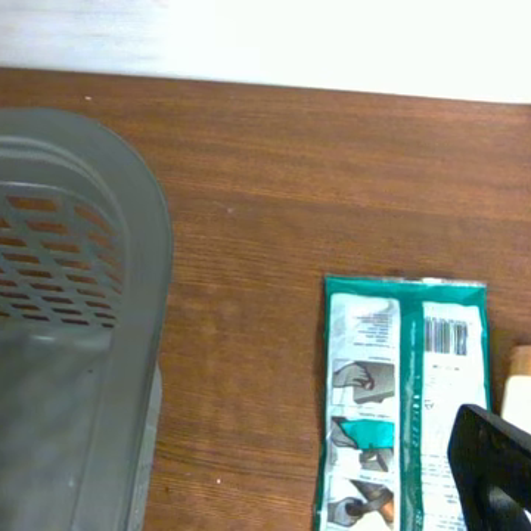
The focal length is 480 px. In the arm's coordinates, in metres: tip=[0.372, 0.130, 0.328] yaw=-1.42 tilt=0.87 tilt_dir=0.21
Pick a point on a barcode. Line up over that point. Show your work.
Barcode: pixel (446, 331)
Where the gripper would land: (242, 465)
Offset right in the picture ≈ 0.179 m
Offset up in the picture ≈ 0.109 m
Picture right, in the arm's axes = (cos(yaw), sin(yaw)) = (cos(-1.42), sin(-1.42)) = (0.150, -0.989)
Picture up, in the arm's axes = (-sin(yaw), cos(yaw)) = (0.989, 0.150)
Move = offset right × picture right + offset up × picture up = 0.179 × (0.150, -0.989) + 0.109 × (0.989, 0.150) = (0.135, -0.161) m
Goal = tip + move = (0.372, 0.130) + (0.135, -0.161) = (0.507, -0.031) m
Length of the move = √(0.135² + (-0.161)²) = 0.210 m
Lined up to begin with (within 0.02 m)? 0.210 ≥ 0.02, so no
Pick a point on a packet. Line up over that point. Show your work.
Packet: pixel (407, 325)
Where the gripper would land: (242, 465)
Offset right in the picture ≈ 0.148 m
Offset up in the picture ≈ 0.115 m
Picture right, in the arm's axes = (cos(yaw), sin(yaw)) = (cos(-1.42), sin(-1.42)) = (0.150, -0.989)
Picture up, in the arm's axes = (-sin(yaw), cos(yaw)) = (0.989, 0.150)
Move = offset right × picture right + offset up × picture up = 0.148 × (0.150, -0.989) + 0.115 × (0.989, 0.150) = (0.136, -0.129) m
Goal = tip + move = (0.372, 0.130) + (0.136, -0.129) = (0.508, 0.001) m
Length of the move = √(0.136² + (-0.129)²) = 0.187 m
Lined up to begin with (within 0.02 m)? 0.187 ≥ 0.02, so no
